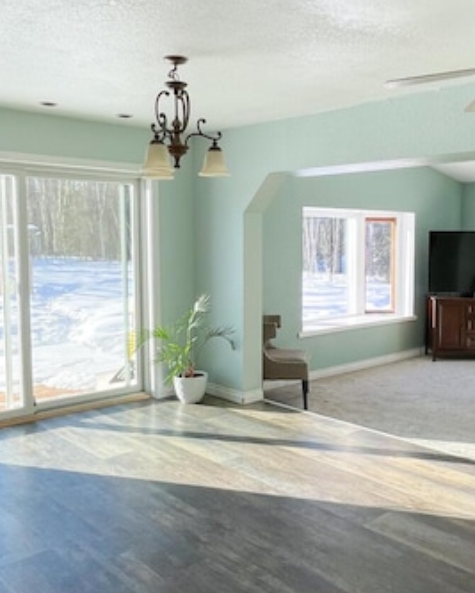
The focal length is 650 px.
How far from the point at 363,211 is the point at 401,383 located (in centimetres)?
226

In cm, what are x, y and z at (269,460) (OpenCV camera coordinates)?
(24, 114, 446)

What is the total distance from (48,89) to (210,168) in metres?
1.36

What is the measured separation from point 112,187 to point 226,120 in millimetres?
1219

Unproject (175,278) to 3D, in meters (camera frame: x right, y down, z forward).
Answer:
(-0.57, -0.15, 6.32)

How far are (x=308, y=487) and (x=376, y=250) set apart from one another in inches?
202

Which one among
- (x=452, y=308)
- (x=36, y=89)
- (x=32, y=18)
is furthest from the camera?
(x=452, y=308)

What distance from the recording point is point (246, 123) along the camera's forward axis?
225 inches

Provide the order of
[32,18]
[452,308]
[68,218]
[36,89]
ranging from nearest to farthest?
[32,18]
[36,89]
[68,218]
[452,308]

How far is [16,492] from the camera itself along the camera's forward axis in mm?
3922

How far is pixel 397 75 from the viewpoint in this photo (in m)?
3.90

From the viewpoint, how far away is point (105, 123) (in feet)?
18.8

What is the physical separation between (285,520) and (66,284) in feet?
10.4

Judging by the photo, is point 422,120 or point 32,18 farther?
point 422,120

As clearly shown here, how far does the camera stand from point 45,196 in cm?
558

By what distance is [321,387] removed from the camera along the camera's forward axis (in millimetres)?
6961

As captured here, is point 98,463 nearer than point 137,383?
Yes

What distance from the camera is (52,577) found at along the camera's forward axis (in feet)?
9.59

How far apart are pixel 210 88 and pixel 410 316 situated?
5210mm

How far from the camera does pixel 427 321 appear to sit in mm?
8796

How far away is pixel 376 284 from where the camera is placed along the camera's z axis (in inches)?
338

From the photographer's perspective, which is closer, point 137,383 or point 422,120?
point 422,120

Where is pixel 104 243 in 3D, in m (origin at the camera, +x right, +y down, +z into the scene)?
(-1.16, -0.46, 5.97)
